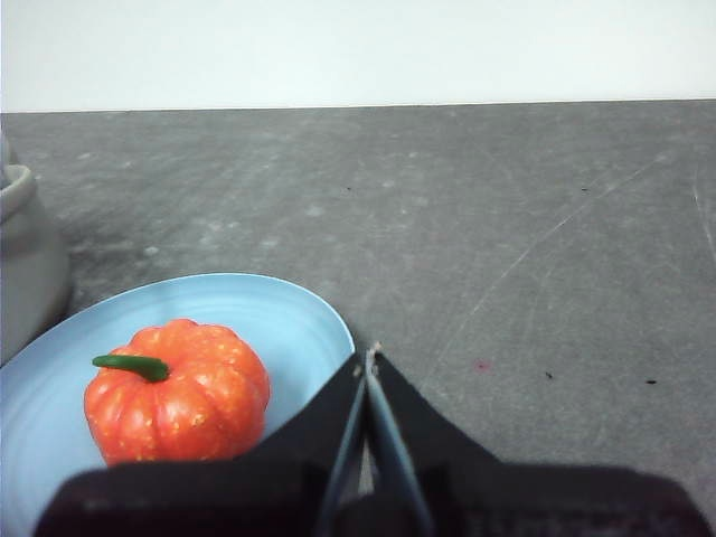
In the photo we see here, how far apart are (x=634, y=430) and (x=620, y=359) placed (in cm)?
4.9

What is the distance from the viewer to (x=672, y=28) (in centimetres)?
62.7

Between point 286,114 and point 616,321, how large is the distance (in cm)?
56.6

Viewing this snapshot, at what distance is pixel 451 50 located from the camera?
2.270 feet

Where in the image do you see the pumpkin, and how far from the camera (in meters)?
(177,392), 0.212 meters

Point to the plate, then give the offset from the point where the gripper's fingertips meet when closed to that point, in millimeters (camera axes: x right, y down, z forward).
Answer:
(258, 314), offset (-71, 6, 199)

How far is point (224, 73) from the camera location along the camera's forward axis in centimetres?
76.7

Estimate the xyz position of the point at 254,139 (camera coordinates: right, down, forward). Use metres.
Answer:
(-0.146, -0.166, 0.655)

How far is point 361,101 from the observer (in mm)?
753

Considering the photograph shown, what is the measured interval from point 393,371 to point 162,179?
51.6 cm

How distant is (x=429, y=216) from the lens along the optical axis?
44.6 centimetres

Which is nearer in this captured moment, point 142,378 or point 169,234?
point 142,378

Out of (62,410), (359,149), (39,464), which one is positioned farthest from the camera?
(359,149)

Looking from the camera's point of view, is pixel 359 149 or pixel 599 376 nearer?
pixel 599 376

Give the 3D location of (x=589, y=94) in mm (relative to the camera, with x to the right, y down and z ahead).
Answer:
(301, -234, 687)

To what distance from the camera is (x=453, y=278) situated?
0.366 metres

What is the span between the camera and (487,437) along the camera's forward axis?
0.827 feet

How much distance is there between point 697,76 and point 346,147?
464mm

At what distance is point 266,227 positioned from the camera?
17.79 inches
